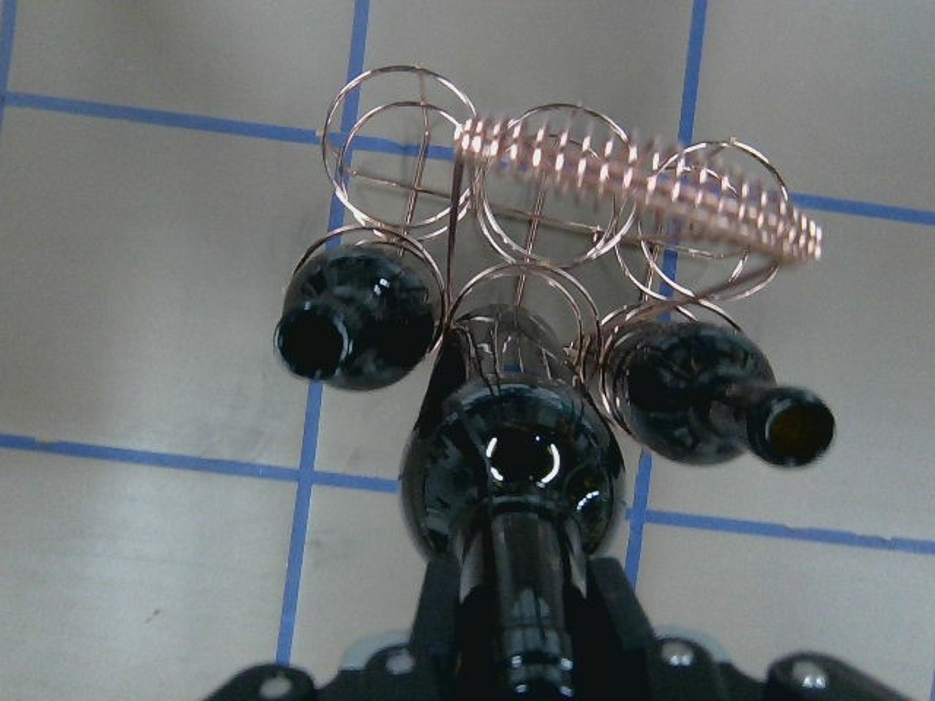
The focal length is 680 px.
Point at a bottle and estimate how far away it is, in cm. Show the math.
Pixel: (699, 397)
Opposite edges: (718, 461), (723, 327)
Size in pixels = sqrt((723 - 718)^2 + (461 - 327)^2) = 134 px
True size: about 6.3 cm
Distance = focal length * true size / size in pixels = 680 * 6.3 / 134 = 32.0 cm
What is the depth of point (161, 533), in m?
0.472
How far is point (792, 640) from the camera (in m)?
0.485
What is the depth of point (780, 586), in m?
0.484
